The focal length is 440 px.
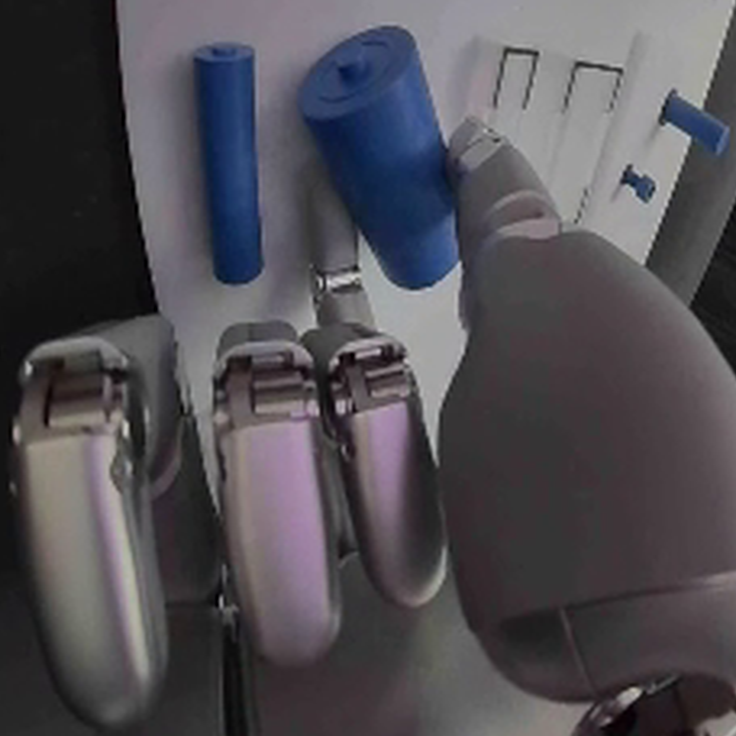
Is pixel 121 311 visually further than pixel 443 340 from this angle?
No

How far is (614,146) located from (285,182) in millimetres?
185

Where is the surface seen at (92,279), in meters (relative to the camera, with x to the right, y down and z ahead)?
(-0.079, -0.017, 0.112)

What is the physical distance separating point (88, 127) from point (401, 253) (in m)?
0.09

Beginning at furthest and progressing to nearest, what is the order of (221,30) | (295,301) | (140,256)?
(295,301) > (140,256) > (221,30)

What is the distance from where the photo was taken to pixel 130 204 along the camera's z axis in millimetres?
107

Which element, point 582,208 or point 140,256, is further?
point 582,208

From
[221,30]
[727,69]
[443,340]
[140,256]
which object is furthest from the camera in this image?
[727,69]

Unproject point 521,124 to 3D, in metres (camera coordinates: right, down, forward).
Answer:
(0.057, -0.075, 0.147)

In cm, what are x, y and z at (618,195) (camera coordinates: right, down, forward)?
(15.5, -8.4, 22.9)

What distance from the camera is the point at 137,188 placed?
103 millimetres

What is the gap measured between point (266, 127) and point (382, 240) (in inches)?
1.71

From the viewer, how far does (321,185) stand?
0.13 metres

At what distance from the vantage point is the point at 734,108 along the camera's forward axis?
1.019 ft

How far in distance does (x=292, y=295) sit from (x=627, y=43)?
0.19m

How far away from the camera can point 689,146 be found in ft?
0.92

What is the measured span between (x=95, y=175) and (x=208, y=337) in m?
0.06

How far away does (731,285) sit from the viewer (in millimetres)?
1323

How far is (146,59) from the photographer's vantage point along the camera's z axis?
0.09m

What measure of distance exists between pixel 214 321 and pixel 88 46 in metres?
0.08

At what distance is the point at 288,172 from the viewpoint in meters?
0.12

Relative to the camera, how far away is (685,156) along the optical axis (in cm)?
28.9

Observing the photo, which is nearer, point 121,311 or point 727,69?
point 121,311
